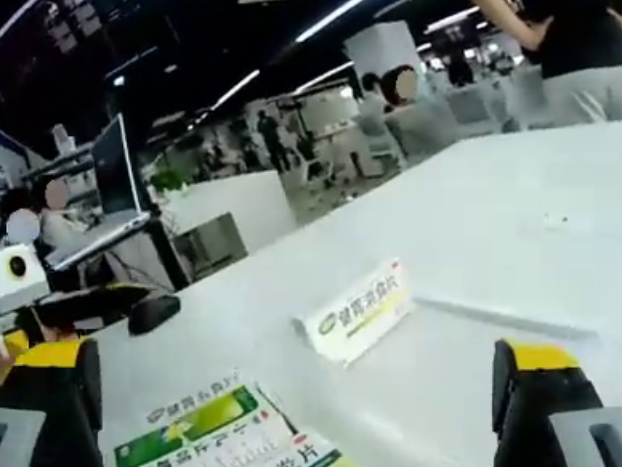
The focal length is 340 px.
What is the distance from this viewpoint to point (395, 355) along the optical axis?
296 mm

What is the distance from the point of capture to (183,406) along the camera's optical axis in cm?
30.7

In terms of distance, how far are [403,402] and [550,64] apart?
1188 millimetres

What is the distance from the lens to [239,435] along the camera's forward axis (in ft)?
0.837

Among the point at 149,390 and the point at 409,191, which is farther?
the point at 409,191

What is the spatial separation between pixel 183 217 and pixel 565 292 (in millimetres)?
2025

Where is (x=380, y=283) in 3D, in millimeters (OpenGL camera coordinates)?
(70, -51, -336)

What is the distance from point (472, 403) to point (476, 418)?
0.049ft

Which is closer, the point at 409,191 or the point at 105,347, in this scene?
the point at 105,347

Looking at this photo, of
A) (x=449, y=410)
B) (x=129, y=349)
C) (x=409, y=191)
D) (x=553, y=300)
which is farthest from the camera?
(x=409, y=191)

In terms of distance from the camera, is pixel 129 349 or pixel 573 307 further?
pixel 129 349

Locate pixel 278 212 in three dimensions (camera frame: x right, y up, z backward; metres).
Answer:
(-0.218, 0.138, -2.264)

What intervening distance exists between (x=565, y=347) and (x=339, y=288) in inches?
11.67

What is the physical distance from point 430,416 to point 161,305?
46.8cm

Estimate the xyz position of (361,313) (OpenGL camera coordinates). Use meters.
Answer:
(0.049, -0.078, -0.323)

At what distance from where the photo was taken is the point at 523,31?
805 millimetres

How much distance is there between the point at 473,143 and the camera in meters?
0.907

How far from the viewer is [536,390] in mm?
71

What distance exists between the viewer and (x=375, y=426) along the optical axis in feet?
0.750

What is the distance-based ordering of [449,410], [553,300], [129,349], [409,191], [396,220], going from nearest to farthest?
[449,410] < [553,300] < [129,349] < [396,220] < [409,191]

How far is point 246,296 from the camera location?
0.518 meters

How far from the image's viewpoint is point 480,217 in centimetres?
48.0

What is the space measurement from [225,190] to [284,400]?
77.53 inches
